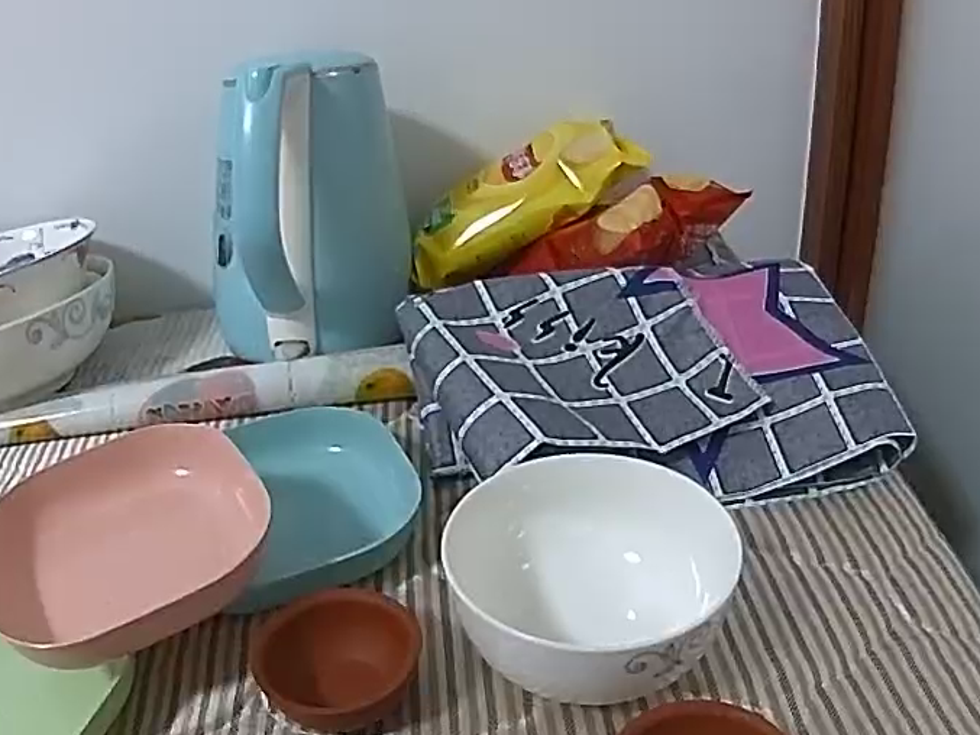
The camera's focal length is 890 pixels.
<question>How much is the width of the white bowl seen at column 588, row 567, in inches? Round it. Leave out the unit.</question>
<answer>5</answer>
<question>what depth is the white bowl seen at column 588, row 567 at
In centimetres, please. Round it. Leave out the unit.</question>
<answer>40</answer>
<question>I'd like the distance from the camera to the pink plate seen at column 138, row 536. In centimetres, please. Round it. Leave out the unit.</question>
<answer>39</answer>
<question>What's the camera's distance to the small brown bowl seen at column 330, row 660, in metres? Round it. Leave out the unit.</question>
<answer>0.37</answer>
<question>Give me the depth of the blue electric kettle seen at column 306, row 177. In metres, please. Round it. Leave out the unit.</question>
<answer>0.51</answer>
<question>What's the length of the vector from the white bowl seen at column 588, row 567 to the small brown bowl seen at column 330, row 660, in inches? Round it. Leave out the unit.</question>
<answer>5</answer>
